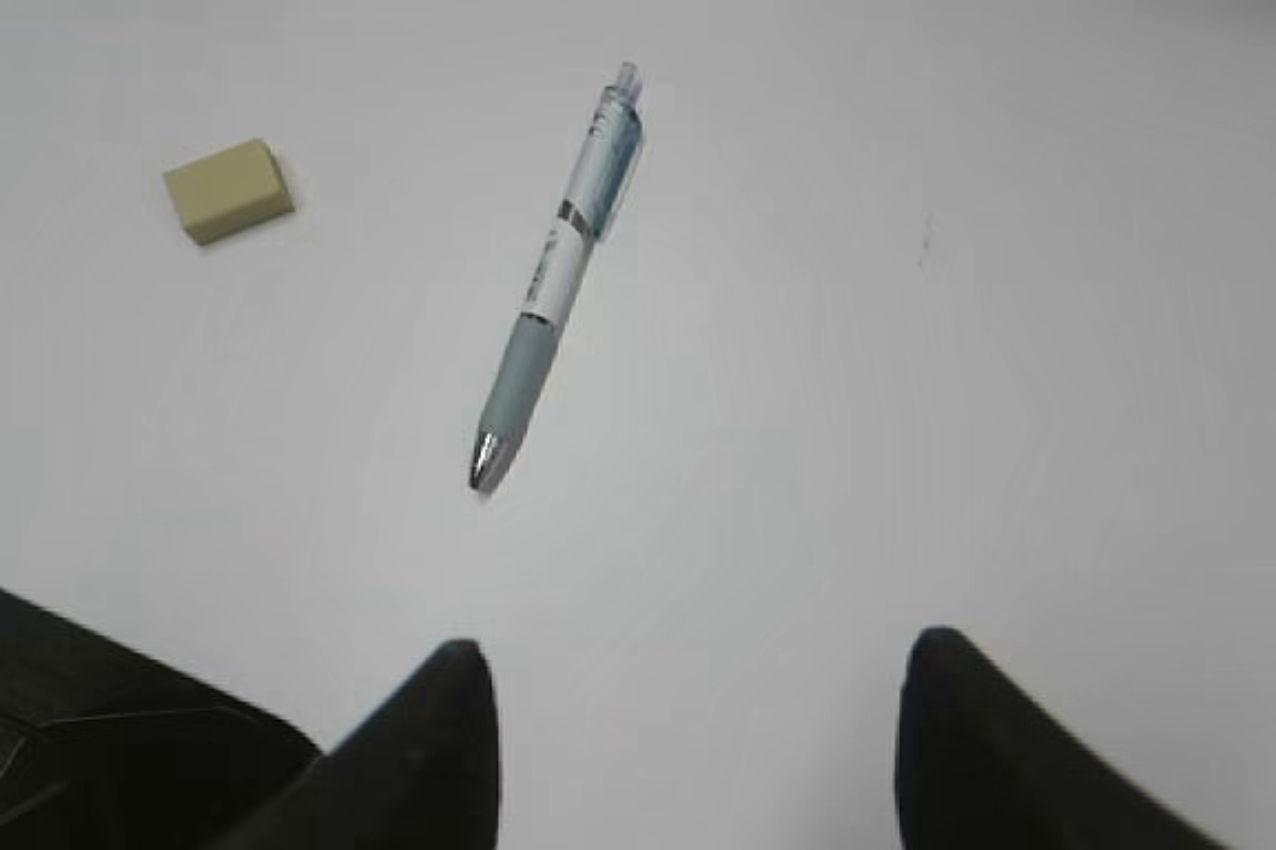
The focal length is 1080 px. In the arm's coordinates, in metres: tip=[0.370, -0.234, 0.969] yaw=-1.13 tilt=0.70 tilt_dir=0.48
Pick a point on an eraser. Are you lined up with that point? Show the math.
Eraser: at (229, 189)
Going straight down, the gripper lands at: (710, 763)
Gap right in the picture: about -0.144 m
Gap up in the picture: about 0.171 m
Picture right, in the arm's axes = (cos(yaw), sin(yaw)) = (cos(-1.13), sin(-1.13)) = (0.427, -0.904)
Picture up, in the arm's axes = (-sin(yaw), cos(yaw)) = (0.904, 0.427)
Move = gap right * picture right + gap up * picture up = -0.144 * (0.427, -0.904) + 0.171 * (0.904, 0.427) = (0.093, 0.203) m
New position = tip + move = (0.370, -0.234) + (0.093, 0.203) = (0.463, -0.031) m
Length of the move = sqrt(0.093^2 + 0.203^2) = 0.223 m
Lined up (within 0.02 m)? 0.223 >= 0.02, so no
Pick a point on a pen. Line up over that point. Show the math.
Pen: at (608, 156)
Going straight down, the gripper lands at: (710, 763)
Gap right in the picture: about -0.030 m
Gap up in the picture: about 0.183 m
Picture right, in the arm's axes = (cos(yaw), sin(yaw)) = (cos(-1.13), sin(-1.13)) = (0.427, -0.904)
Picture up, in the arm's axes = (-sin(yaw), cos(yaw)) = (0.904, 0.427)
Move = gap right * picture right + gap up * picture up = -0.030 * (0.427, -0.904) + 0.183 * (0.904, 0.427) = (0.153, 0.105) m
New position = tip + move = (0.370, -0.234) + (0.153, 0.105) = (0.523, -0.129) m
Length of the move = sqrt(0.153^2 + 0.105^2) = 0.186 m
Lined up before the move (within 0.02 m)? 0.186 >= 0.02, so no
